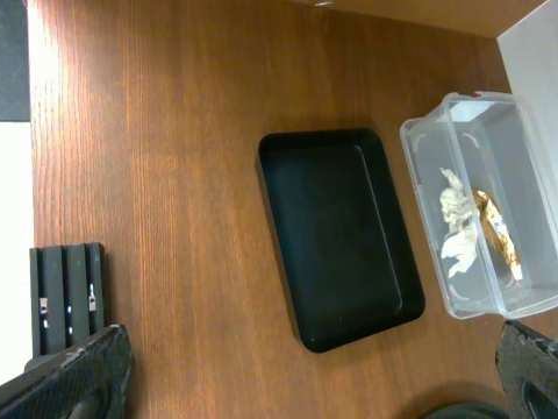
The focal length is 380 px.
The black tray @ (355, 291) is on the left or the right of the end effector?

right

